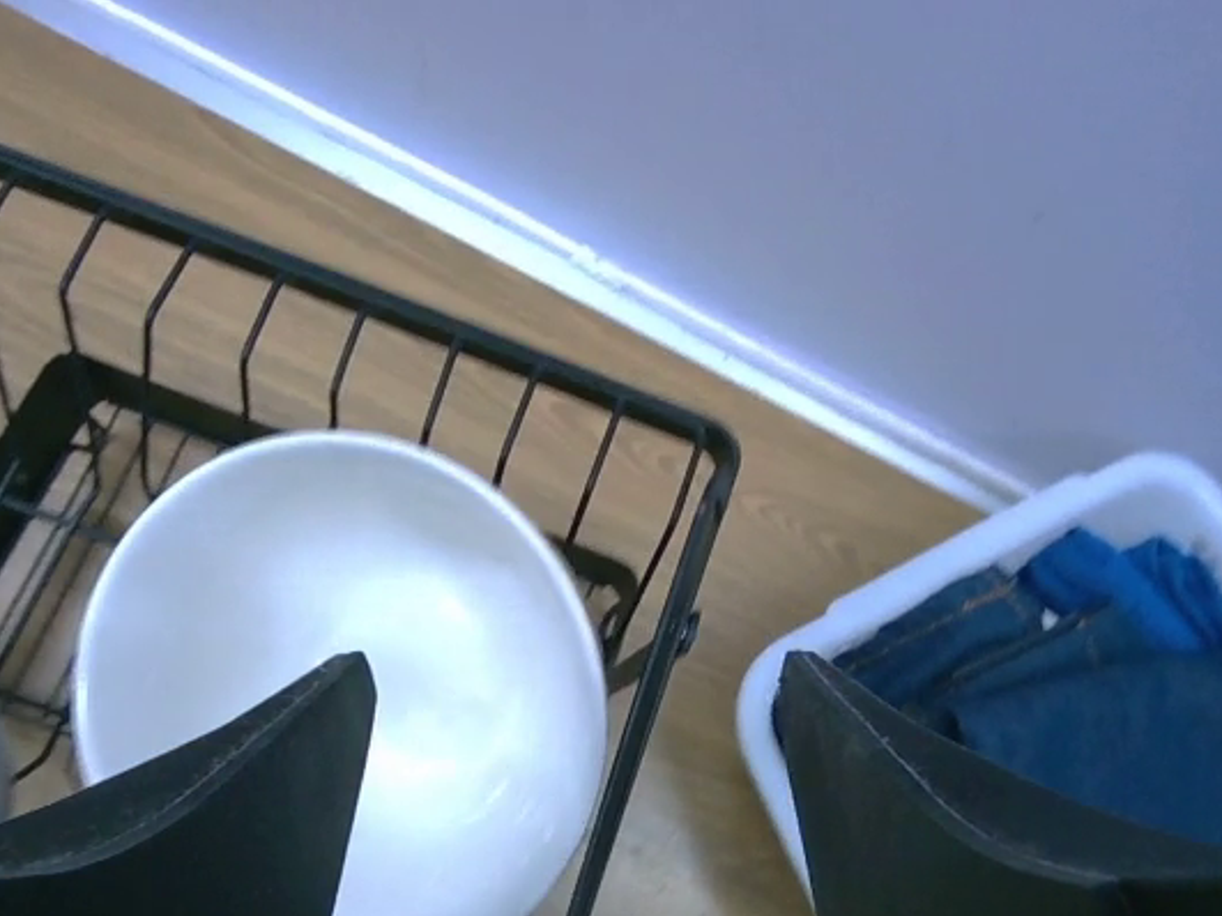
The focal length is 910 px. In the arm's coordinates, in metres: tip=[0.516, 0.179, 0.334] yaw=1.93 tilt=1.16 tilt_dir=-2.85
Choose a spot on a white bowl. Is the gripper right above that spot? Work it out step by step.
White bowl: pixel (304, 548)
Spot straight below the gripper: (548, 705)
Error right in the image ≈ -0.054 m
Error up in the image ≈ 0.036 m
Image right, in the arm's axes = (cos(yaw), sin(yaw)) = (cos(1.93), sin(1.93)) = (-0.352, 0.936)
Image up, in the arm's axes = (-sin(yaw), cos(yaw)) = (-0.936, -0.352)
Move = error right * image right + error up * image up = -0.054 * (-0.352, 0.936) + 0.036 * (-0.936, -0.352) = (-0.015, -0.063) m
New position = tip + move = (0.516, 0.179) + (-0.015, -0.063) = (0.501, 0.116) m
Length of the move = sqrt((-0.015)^2 + (-0.063)^2) = 0.065 m
Lined up (within 0.02 m)? 0.065 >= 0.02, so no
